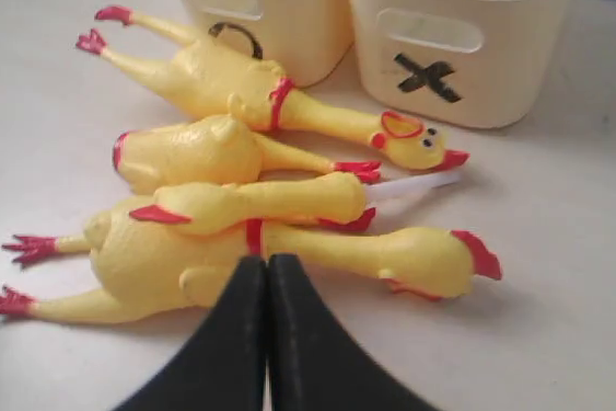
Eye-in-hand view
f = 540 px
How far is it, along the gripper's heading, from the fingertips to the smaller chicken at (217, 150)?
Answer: The smaller chicken at (217, 150): 29.0 cm.
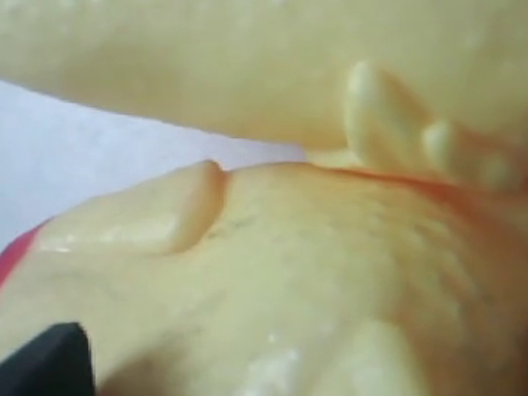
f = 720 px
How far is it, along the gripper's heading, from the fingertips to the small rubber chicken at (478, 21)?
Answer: The small rubber chicken at (478, 21): 0.8 cm.
